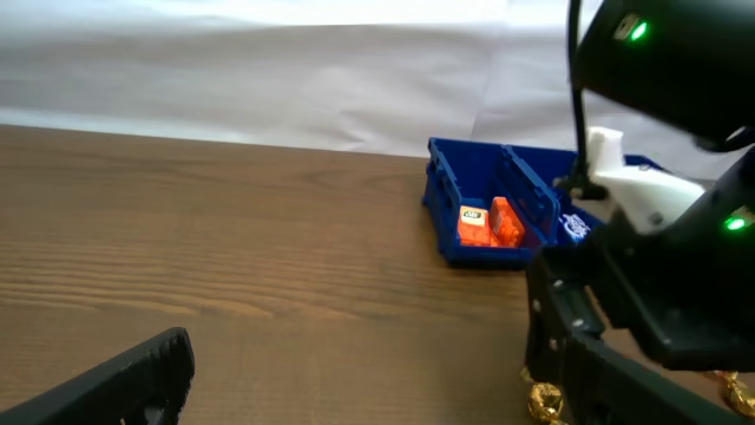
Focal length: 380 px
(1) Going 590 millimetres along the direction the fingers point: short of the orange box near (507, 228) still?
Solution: No
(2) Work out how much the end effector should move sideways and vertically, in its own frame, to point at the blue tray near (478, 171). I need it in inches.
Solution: To line the gripper up with the blue tray near (478, 171) in its own frame, it should move 4.5 inches to the right and 3.9 inches down.
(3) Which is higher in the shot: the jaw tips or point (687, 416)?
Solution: In the shot, the jaw tips appear higher than point (687, 416).
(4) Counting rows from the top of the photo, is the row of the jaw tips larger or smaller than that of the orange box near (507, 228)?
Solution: The row number is larger for the jaw tips.
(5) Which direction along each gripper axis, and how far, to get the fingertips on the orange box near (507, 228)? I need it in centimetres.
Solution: You'd move 12.4 centimetres to the right, 11.5 centimetres down and 28.2 centimetres forward.
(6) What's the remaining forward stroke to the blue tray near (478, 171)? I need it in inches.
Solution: Around 15.8 inches forward.
